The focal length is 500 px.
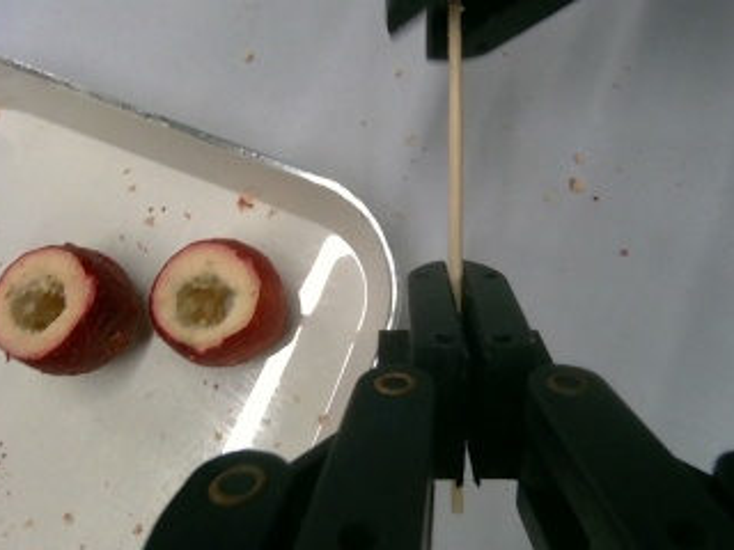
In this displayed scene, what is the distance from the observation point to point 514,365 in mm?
72

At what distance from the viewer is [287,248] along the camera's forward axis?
0.137m

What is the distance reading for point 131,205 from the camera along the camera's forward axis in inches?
5.60

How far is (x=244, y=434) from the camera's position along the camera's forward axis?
5.14 inches

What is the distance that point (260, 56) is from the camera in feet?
0.492

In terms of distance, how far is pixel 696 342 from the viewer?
0.417 feet

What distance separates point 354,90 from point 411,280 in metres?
0.077

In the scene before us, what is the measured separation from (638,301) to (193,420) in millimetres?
122

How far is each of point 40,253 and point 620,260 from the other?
14.7 cm

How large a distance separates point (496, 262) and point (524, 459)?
7.1 centimetres

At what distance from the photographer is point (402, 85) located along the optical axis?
0.476 feet

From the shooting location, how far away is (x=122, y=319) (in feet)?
0.411

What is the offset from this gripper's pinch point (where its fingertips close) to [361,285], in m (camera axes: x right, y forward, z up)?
(-0.019, 0.021, 0.005)

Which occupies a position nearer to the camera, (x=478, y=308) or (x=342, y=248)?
(x=478, y=308)

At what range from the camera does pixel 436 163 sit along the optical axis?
0.141 meters

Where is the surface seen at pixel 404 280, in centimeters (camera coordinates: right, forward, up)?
(1.1, 13.6, -0.2)

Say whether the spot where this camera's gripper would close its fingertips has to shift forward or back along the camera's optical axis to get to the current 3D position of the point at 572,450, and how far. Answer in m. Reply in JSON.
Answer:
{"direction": "back", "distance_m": 0.058}

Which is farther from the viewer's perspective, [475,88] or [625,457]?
[475,88]

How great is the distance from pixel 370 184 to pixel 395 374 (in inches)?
3.17

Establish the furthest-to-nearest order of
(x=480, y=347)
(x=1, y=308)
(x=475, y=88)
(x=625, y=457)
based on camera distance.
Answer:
1. (x=475, y=88)
2. (x=1, y=308)
3. (x=480, y=347)
4. (x=625, y=457)

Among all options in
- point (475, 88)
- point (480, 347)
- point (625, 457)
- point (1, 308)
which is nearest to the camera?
point (625, 457)

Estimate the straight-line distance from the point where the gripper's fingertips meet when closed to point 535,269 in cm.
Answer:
3.7

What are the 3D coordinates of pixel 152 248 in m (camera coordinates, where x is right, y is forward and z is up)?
(-0.058, 0.140, 0.007)

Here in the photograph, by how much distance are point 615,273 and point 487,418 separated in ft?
0.262

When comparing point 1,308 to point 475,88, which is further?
point 475,88

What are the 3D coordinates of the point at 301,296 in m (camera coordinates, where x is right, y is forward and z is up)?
(-0.017, 0.135, -0.006)

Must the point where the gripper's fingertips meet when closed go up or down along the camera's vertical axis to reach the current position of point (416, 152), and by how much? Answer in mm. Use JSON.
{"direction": "up", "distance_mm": 43}
